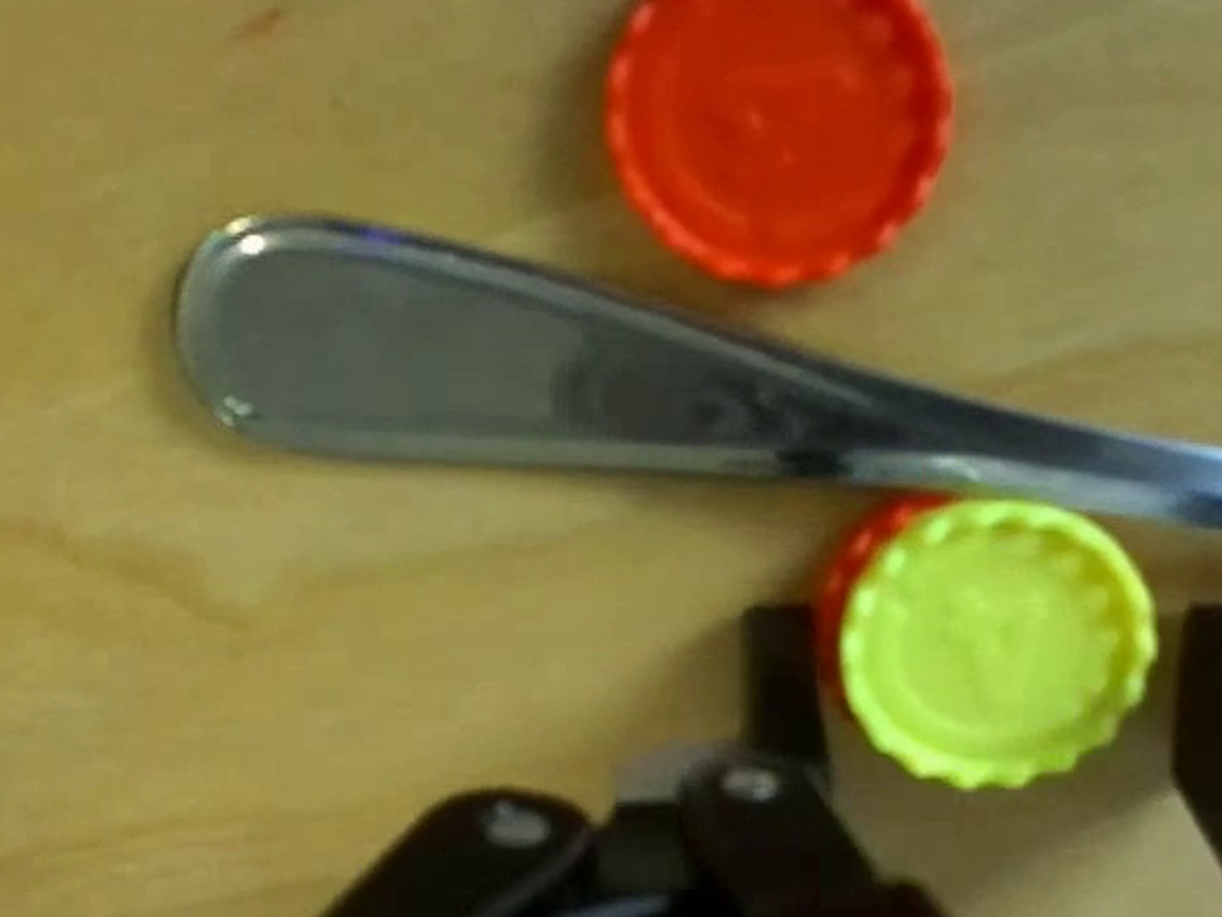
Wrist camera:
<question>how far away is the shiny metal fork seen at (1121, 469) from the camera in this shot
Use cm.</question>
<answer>15.4</answer>
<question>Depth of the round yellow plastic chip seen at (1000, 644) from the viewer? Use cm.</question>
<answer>16.2</answer>
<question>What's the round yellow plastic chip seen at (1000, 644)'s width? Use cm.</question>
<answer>3.5</answer>
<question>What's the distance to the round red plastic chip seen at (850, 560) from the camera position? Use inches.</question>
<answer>6.3</answer>
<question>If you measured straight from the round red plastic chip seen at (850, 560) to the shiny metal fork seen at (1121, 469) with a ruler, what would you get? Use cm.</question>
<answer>2.9</answer>
